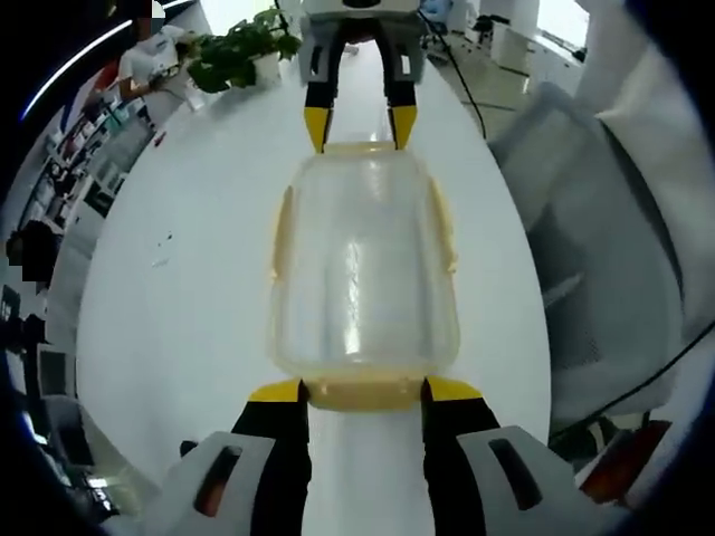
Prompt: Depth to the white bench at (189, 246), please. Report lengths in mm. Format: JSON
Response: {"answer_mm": 319}

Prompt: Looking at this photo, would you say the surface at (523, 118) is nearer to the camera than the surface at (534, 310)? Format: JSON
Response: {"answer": false}

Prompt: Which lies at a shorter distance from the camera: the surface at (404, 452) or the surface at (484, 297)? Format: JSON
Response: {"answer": "surface at (404, 452)"}

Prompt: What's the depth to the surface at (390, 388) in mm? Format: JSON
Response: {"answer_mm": 110}

